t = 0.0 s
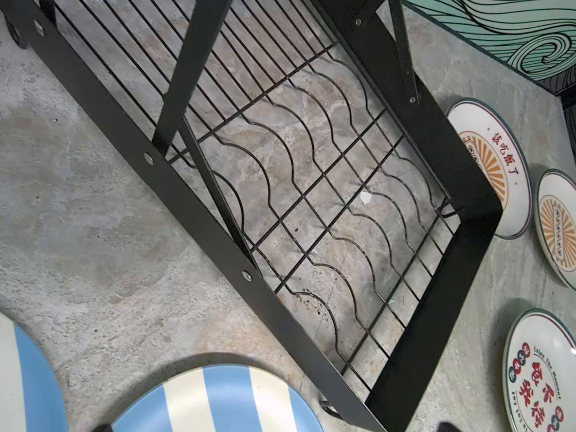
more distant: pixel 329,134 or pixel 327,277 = Pixel 329,134.
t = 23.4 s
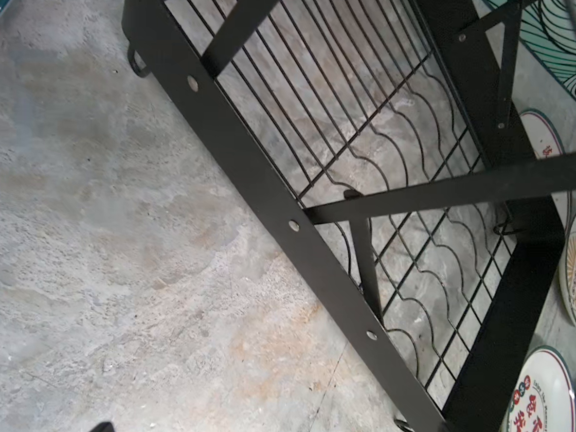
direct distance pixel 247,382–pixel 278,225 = 114 millimeters.
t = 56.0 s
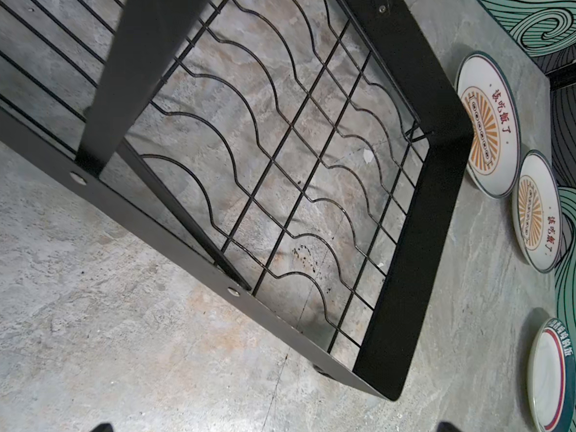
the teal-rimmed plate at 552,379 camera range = 594 millimeters.
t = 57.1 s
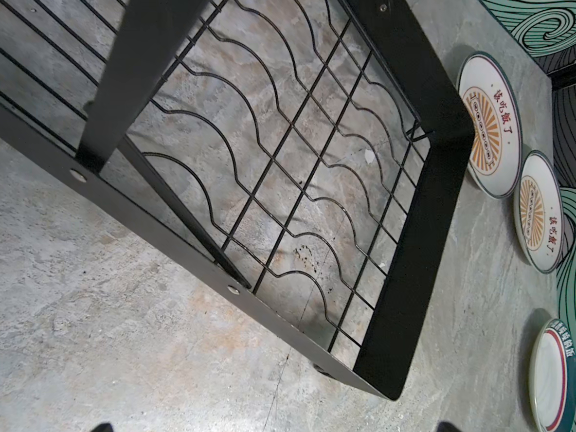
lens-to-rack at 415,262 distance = 301 millimeters.
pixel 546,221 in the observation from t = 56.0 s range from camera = 633 millimeters.
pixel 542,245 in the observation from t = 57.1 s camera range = 608 millimeters.
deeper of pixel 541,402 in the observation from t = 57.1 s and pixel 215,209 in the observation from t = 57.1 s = Pixel 541,402 in the observation from t = 57.1 s.
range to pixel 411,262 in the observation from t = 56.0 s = 305 millimeters.
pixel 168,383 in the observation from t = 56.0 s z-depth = 212 millimeters.
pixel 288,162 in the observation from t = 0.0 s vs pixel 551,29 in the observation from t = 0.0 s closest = Pixel 288,162 in the observation from t = 0.0 s.
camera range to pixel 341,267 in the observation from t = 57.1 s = 314 millimeters.
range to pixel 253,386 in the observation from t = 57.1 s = 249 millimeters.
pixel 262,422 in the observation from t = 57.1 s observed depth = 250 millimeters.
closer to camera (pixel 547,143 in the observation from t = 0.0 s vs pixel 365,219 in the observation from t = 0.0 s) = Pixel 365,219 in the observation from t = 0.0 s.
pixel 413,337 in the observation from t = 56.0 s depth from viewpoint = 257 millimeters.
